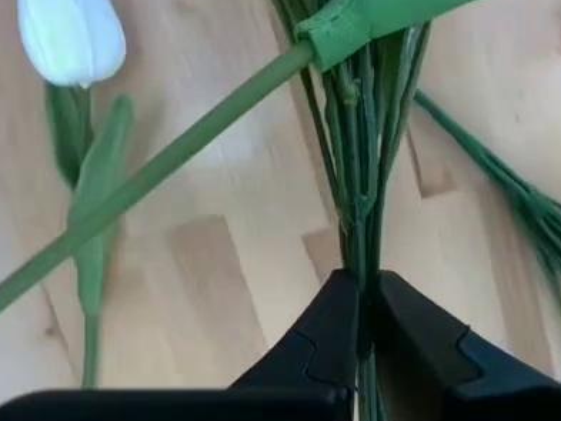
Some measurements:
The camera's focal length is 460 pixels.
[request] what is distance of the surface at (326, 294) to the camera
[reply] The camera is 0.089 metres from the surface at (326, 294).
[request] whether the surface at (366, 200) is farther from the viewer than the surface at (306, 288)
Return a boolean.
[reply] False
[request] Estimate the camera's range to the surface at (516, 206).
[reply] Its depth is about 0.204 metres.
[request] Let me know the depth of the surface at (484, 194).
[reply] The camera is 0.204 metres from the surface at (484, 194).
